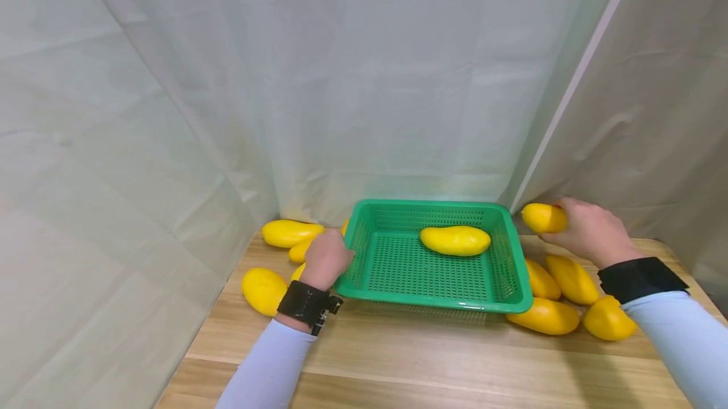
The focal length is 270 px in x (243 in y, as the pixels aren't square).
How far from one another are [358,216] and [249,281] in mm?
274

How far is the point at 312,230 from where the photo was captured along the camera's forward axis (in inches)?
28.11

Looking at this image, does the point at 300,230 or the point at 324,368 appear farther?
the point at 300,230

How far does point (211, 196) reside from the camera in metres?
0.561

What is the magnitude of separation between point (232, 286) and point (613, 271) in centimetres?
71.3

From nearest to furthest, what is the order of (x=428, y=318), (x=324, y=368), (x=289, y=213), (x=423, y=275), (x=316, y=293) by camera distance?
(x=316, y=293)
(x=324, y=368)
(x=428, y=318)
(x=423, y=275)
(x=289, y=213)

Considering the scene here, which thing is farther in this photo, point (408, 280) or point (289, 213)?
point (289, 213)

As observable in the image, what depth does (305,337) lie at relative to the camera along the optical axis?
377mm

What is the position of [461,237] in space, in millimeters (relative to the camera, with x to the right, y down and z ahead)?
(191, 79, 594)

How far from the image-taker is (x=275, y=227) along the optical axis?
2.235 feet

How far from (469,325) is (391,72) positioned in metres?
0.523

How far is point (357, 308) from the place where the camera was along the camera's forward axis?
1.854 ft

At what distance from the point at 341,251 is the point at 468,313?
302mm

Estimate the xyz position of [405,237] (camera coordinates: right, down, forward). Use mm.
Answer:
(77, 91, 676)

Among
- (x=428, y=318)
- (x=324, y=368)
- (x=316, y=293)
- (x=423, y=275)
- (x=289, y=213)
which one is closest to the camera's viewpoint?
(x=316, y=293)

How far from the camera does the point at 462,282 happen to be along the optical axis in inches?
22.86

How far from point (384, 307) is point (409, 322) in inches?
2.35

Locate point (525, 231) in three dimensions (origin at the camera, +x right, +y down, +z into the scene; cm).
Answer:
(37.1, 7.2, 66.1)

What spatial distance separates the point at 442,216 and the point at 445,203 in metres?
0.038

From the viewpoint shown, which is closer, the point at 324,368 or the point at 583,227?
the point at 583,227

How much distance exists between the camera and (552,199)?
54.2 cm

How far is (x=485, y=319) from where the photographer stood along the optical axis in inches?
20.79

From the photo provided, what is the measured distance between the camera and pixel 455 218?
24.77 inches
